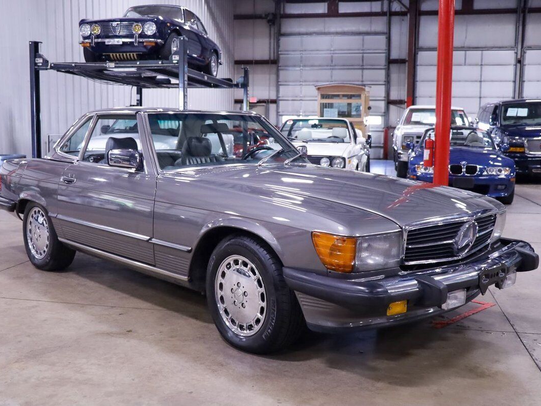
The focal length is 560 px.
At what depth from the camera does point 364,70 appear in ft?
73.2

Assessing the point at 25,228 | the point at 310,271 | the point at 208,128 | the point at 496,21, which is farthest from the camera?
the point at 496,21

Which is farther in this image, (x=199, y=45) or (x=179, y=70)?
(x=199, y=45)

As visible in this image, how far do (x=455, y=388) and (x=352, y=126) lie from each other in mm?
8290

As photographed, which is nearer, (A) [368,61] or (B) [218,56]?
(B) [218,56]

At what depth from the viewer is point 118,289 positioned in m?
4.29

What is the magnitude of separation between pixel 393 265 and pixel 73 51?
34.2ft

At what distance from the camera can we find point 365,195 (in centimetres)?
307

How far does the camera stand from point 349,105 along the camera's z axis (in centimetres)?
1952

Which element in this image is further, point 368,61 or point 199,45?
point 368,61

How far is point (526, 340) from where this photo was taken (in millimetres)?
3341

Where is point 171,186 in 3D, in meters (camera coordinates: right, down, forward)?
(-0.60, -0.10, 3.38)

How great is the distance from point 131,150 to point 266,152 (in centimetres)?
102

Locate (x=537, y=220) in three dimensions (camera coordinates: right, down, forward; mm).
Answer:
(3590, 228, 7539)

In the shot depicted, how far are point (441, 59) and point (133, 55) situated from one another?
4.21m

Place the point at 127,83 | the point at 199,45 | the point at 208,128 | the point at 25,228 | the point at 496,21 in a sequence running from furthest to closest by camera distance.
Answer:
the point at 496,21 > the point at 127,83 > the point at 199,45 > the point at 25,228 > the point at 208,128

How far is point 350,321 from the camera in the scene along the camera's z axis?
2.63 meters

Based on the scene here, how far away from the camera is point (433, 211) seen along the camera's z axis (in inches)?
116

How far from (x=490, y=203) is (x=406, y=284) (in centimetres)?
119

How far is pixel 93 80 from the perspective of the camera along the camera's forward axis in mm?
10809

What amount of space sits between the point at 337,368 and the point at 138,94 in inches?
370

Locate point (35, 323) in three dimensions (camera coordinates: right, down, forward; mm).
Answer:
(-1472, 755, 3509)

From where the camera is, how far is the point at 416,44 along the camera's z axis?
21.6 m
